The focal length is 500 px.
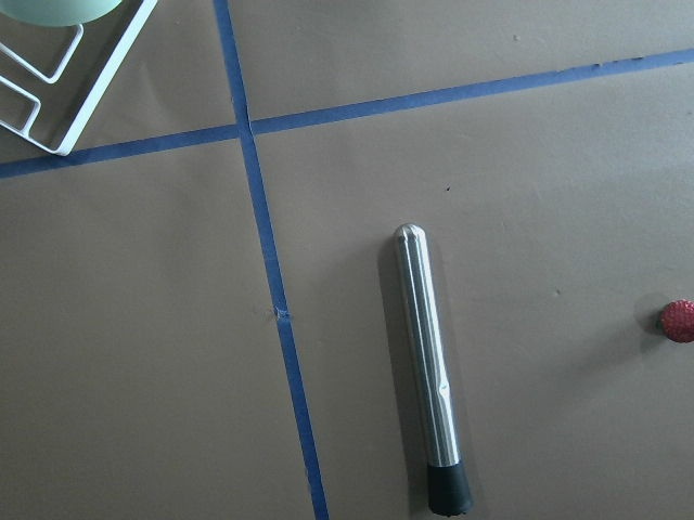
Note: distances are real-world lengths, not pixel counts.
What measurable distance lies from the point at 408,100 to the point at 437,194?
0.231 feet

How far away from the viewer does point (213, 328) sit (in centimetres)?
35.5

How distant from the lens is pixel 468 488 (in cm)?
36.4

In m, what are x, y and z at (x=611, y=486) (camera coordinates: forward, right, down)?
(0.390, 0.204, 0.174)

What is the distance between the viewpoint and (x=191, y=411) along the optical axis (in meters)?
0.356

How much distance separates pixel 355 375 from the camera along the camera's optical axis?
0.367 m

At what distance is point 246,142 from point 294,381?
173 mm

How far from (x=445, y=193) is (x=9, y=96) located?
304 millimetres

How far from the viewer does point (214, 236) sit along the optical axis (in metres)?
0.353

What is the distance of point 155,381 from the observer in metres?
0.353

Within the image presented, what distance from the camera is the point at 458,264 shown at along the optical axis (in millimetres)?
370

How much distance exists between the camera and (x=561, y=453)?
384mm

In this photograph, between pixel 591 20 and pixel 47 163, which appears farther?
pixel 591 20

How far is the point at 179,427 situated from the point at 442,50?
0.328m

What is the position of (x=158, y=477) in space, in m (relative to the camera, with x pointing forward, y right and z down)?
(0.356, -0.133, 0.152)

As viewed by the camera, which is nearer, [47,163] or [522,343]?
[47,163]

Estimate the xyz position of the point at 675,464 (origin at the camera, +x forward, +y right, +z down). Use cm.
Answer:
(39.4, 25.7, 15.8)

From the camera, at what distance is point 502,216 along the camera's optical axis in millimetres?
372

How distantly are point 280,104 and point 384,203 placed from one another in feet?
0.330

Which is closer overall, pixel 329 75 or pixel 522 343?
pixel 329 75

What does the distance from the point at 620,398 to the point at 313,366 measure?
0.237 m
